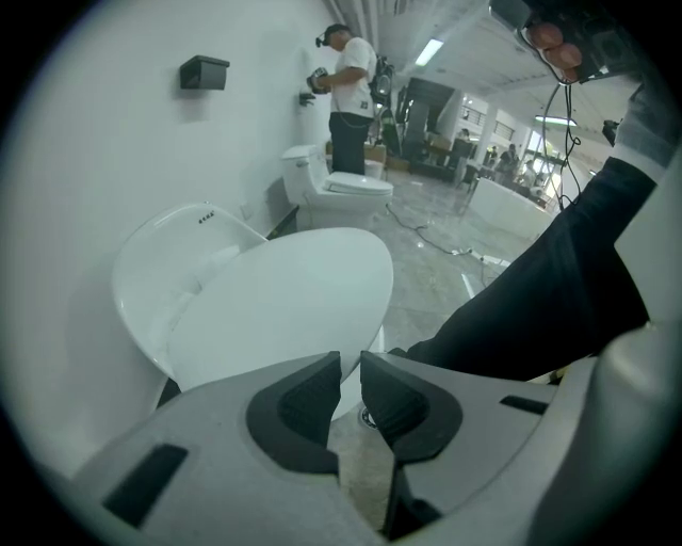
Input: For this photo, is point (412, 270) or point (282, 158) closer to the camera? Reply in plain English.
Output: Of the two, point (412, 270) and point (282, 158), the one nearest the camera is point (282, 158).
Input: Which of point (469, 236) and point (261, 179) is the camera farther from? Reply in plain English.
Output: In this photo, of point (469, 236) and point (261, 179), the more distant one is point (469, 236).
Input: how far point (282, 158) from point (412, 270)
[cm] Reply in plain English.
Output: distance from point (282, 158) to point (412, 270) is roughly 110.3 centimeters
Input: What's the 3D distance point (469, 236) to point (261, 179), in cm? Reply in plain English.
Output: The straight-line distance between point (469, 236) and point (261, 179) is 206.4 centimeters.
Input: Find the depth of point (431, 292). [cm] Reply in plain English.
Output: From where the picture was taken, point (431, 292) is about 94.7 centimeters away.
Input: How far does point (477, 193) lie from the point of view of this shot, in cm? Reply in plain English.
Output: The picture puts point (477, 193) at a depth of 220.4 centimeters.
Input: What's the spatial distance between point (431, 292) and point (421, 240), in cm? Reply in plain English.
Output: The distance from point (431, 292) to point (421, 240) is 61.3 centimeters.
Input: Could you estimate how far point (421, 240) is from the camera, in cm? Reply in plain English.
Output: The picture puts point (421, 240) at a depth of 136.9 centimeters.
